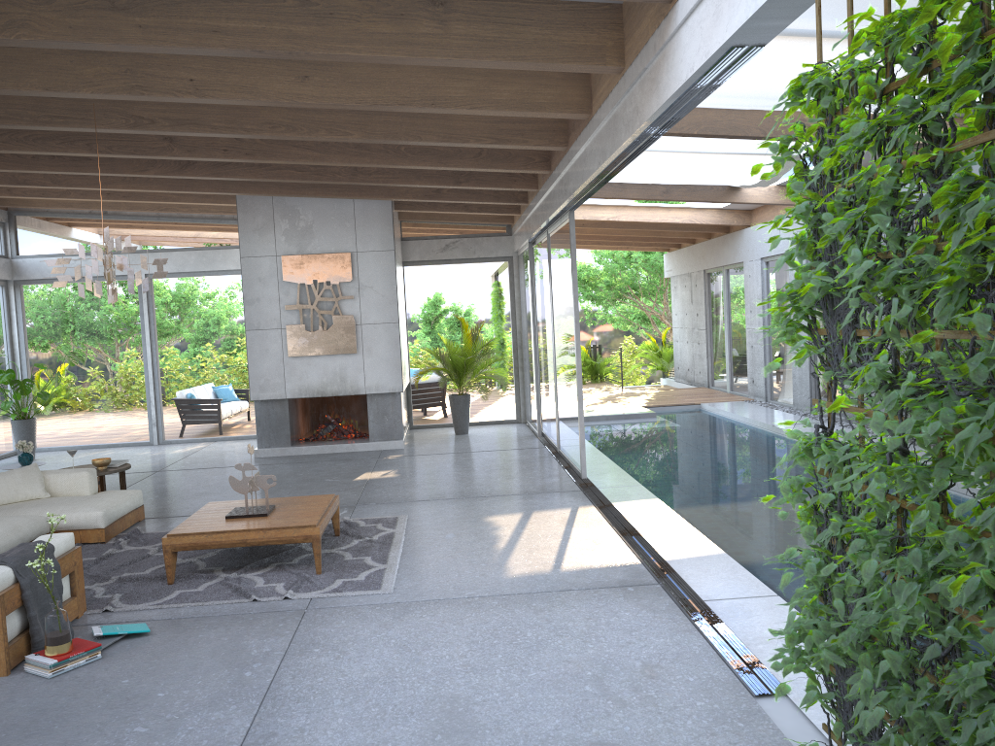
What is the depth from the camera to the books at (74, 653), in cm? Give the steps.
Edges: (24, 660), (101, 644)
Physical size parallel to the image plane ≈ 40.4 cm
Apparent size = √((101 − 24)² + (660 − 644)²) = 79 px
Focal length ≈ 860 px
Distance from the camera = focal length × physical size / apparent size = 860 × 40.4 / 79 = 439.8 cm
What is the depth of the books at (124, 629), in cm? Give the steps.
Edges: (92, 631), (149, 627)
Physical size parallel to the image plane ≈ 32.1 cm
Apparent size = √((149 − 92)² + (631 − 627)²) = 57 px
Distance from the camera = focal length × physical size / apparent size = 860 × 32.1 / 57 = 484.3 cm
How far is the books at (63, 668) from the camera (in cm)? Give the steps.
Edges: (24, 665), (101, 657)
Physical size parallel to the image plane ≈ 40.5 cm
Apparent size = √((101 − 24)² + (665 − 657)²) = 77 px
Distance from the camera = focal length × physical size / apparent size = 860 × 40.5 / 77 = 452.3 cm
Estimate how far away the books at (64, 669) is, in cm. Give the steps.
Edges: (24, 666), (101, 657)
Physical size parallel to the image plane ≈ 40.6 cm
Apparent size = √((101 − 24)² + (666 − 657)²) = 78 px
Distance from the camera = focal length × physical size / apparent size = 860 × 40.6 / 78 = 447.6 cm
